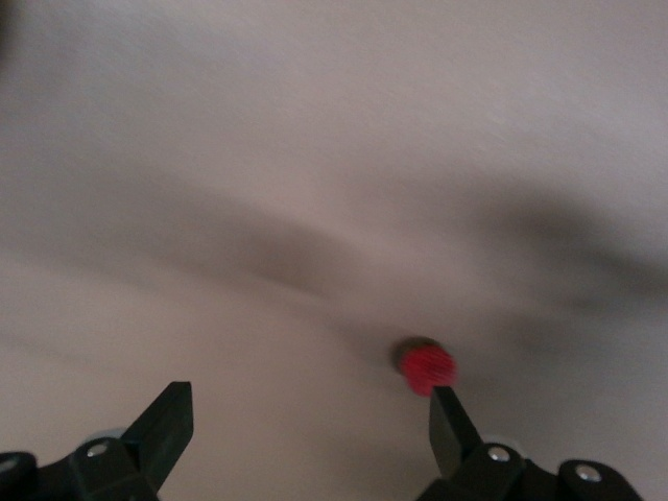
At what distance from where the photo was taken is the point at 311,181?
21.8 cm

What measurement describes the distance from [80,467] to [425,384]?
0.593 ft

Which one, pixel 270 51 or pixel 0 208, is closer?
pixel 270 51

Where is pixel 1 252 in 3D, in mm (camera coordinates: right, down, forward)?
(-198, -2, 237)

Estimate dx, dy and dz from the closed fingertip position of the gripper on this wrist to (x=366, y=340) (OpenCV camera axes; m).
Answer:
(0.029, -0.009, 0.086)

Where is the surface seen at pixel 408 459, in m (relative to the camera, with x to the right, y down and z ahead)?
(0.050, 0.144, 0.282)

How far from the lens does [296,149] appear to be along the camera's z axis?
212 mm

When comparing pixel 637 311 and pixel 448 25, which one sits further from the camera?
pixel 637 311

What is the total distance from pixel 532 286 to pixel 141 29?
9.80 inches

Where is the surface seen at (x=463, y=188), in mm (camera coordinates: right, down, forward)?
(68, -36, 217)

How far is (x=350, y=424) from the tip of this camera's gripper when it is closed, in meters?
0.122

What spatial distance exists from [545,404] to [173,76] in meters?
0.295

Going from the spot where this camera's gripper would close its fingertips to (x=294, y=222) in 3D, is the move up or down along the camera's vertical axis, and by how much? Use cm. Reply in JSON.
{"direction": "up", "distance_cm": 8.0}

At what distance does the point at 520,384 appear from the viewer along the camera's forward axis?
0.259 m

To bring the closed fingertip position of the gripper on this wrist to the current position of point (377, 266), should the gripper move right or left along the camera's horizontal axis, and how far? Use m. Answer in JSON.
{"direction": "right", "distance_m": 0.033}

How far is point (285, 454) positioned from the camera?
0.284 meters

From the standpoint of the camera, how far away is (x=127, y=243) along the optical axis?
0.764 ft

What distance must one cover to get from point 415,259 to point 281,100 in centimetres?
11.2

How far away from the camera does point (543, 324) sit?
24.4cm

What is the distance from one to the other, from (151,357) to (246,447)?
0.301 feet

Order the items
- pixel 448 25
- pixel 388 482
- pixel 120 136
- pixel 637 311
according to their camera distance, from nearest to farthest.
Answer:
pixel 448 25 < pixel 120 136 < pixel 637 311 < pixel 388 482

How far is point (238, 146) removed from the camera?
0.213 metres

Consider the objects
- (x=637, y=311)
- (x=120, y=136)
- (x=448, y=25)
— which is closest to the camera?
(x=448, y=25)

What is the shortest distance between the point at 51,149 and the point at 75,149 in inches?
0.52

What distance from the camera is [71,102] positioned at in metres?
0.207

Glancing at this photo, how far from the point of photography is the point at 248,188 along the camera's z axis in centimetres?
22.0
